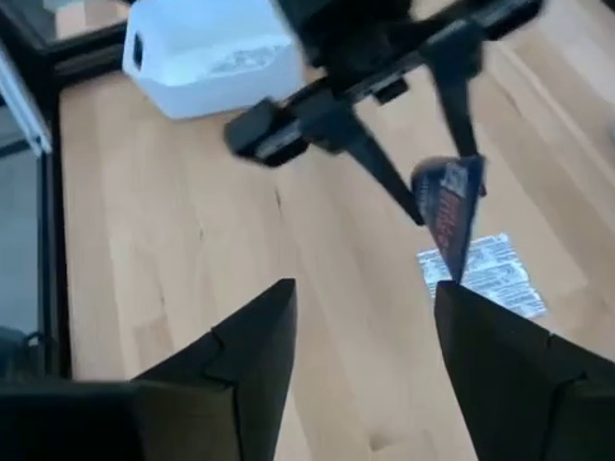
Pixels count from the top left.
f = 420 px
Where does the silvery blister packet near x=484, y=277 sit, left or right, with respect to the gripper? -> right
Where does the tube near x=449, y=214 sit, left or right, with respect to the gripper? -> right
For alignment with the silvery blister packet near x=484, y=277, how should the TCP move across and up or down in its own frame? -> right by 13.1 centimeters, down by 12.1 centimeters
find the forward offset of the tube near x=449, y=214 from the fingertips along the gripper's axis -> approximately 5.1 centimeters
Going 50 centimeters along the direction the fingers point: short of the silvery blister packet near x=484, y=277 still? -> no
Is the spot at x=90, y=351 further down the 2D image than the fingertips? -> yes
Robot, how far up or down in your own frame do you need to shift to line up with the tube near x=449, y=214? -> up by 0.6 centimeters
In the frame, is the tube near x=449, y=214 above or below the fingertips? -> above
